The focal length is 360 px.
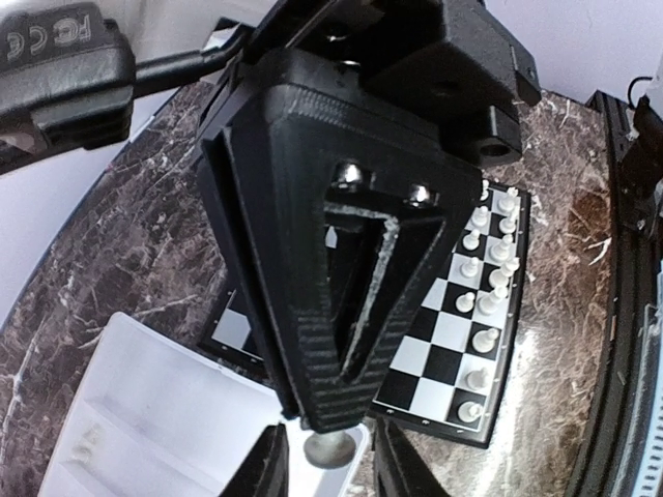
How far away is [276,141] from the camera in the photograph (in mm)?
63

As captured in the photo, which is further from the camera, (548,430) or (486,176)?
(486,176)

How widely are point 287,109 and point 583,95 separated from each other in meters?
0.701

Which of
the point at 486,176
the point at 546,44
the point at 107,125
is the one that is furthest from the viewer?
the point at 546,44

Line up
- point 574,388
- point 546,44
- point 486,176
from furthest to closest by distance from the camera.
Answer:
1. point 546,44
2. point 486,176
3. point 574,388

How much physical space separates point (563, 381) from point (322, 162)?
0.341 metres

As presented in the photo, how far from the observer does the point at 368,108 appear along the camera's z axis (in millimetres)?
72

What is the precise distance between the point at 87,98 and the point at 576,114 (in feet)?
2.038

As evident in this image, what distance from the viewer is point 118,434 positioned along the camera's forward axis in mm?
291

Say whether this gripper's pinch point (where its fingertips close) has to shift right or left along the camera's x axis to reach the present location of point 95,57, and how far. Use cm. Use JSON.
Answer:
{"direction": "left", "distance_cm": 4.4}

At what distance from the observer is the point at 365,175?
76 mm

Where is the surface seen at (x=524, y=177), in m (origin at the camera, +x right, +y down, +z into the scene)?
(0.252, -0.090, 0.390)

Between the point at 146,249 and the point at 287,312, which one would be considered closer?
the point at 287,312

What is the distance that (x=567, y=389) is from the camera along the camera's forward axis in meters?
0.268

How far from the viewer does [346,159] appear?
0.070 m

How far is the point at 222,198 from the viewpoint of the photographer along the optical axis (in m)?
0.088

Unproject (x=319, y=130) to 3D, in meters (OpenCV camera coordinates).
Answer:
(-0.001, -0.023, 0.065)

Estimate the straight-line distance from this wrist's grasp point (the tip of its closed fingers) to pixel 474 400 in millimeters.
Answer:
228

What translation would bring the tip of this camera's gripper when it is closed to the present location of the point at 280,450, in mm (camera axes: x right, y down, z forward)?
(-13, -2, -10)

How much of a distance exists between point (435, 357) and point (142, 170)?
18.04 inches

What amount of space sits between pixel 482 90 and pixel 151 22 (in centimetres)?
7.6

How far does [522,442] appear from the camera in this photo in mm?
254

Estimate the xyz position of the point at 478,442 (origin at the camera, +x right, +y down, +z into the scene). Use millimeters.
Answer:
(130, 162, 249)

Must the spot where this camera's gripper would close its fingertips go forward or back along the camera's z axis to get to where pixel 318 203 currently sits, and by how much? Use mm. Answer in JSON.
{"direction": "back", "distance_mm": 21}

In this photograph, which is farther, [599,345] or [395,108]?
[599,345]

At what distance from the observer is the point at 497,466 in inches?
9.76

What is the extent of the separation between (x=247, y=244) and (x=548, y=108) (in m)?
0.563
